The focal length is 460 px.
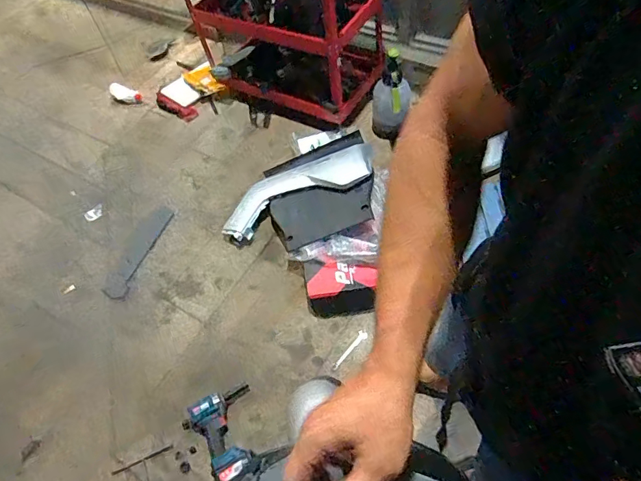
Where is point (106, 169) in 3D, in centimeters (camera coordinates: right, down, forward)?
(-87.6, -28.8, 183.2)

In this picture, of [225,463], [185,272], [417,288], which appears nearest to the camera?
[417,288]

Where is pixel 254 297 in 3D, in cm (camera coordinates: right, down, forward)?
(-21.8, 18.8, 148.4)

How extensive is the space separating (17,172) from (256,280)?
1.132 meters

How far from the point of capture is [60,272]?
59.69 inches

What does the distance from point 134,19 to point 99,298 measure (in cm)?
149.0

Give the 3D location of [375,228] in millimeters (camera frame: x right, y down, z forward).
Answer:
(165, -37, 1399)

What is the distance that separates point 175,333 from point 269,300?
0.316 metres

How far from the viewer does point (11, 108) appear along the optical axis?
196.2 centimetres

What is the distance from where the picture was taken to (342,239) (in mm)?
1402

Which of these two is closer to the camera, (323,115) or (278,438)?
(278,438)

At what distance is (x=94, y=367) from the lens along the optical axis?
1.353m

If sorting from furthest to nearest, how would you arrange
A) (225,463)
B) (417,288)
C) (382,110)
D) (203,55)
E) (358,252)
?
(203,55) → (382,110) → (358,252) → (225,463) → (417,288)

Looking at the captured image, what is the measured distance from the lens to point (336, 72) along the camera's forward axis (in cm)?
178.0

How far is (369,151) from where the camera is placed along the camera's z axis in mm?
1518

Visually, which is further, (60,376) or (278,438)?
(60,376)

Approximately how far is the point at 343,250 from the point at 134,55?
1524mm

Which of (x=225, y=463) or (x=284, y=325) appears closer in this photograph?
(x=225, y=463)

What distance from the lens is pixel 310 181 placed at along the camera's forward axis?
5.034 ft

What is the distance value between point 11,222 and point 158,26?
3.838ft

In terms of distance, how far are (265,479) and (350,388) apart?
0.784 ft

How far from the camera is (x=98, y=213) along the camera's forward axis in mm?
1700

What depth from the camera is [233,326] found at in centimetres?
143.6
